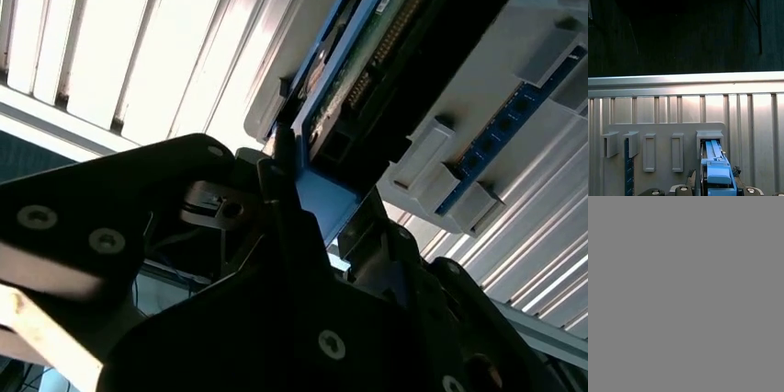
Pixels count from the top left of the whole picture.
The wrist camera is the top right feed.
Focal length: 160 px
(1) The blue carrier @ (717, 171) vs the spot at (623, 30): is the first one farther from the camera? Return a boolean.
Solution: false
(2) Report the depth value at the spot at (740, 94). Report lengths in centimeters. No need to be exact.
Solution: 27 centimeters
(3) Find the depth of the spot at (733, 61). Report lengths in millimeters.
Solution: 1077 millimeters
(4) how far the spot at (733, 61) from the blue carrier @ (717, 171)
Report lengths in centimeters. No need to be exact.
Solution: 105 centimeters
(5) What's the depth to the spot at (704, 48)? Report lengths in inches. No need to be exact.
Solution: 43 inches
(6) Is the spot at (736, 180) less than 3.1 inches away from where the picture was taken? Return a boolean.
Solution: false
